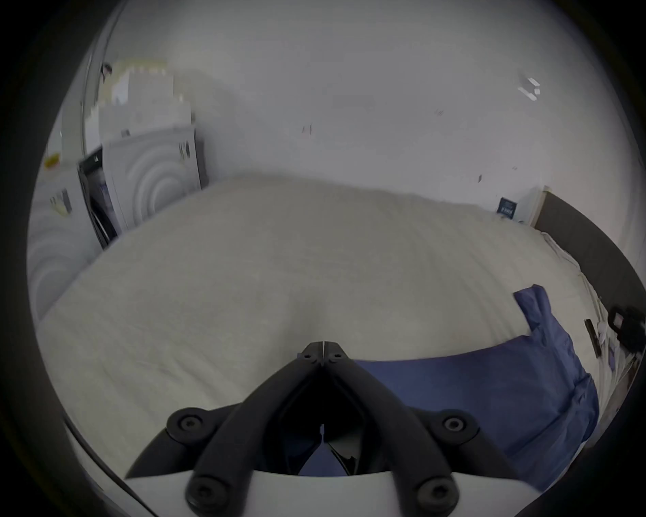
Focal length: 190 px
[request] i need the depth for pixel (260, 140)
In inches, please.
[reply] About 34.1 in
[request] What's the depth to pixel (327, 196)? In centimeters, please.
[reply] About 68.0 cm
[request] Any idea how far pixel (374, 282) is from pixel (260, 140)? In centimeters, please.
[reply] About 95.5 cm
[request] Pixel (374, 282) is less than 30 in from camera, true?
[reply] Yes
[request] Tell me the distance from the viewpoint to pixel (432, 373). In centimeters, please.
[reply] About 18.8 cm
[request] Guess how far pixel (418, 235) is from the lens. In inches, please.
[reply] About 18.7 in
